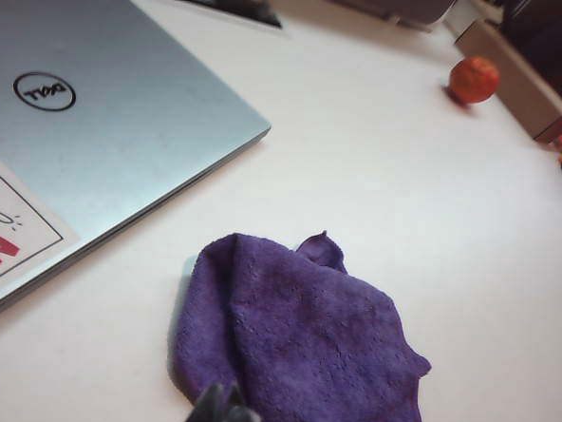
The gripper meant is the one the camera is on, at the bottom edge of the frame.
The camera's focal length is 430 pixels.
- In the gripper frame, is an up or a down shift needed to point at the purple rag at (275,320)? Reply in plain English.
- To aim directly at the purple rag at (275,320), the end effector must shift, in its own frame, down.
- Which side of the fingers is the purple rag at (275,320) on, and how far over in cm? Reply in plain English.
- 1.4 centimetres to the right.
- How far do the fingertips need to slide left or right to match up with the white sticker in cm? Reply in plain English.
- 13.5 centimetres to the left to line up with the white sticker.
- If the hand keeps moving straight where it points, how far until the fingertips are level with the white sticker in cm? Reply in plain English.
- 14.2 centimetres more.
